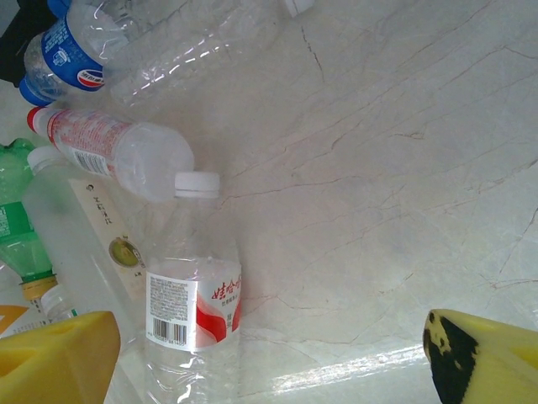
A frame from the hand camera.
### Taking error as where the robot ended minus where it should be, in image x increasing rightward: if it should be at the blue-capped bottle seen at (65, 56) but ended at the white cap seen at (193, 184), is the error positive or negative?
Positive

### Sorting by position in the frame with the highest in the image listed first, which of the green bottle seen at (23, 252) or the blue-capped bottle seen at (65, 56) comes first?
The blue-capped bottle

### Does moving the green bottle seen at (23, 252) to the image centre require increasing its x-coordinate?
Yes

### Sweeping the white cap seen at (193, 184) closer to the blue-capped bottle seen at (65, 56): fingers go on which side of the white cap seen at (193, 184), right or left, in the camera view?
Right

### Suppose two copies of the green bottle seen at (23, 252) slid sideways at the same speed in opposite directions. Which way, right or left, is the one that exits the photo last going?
Right

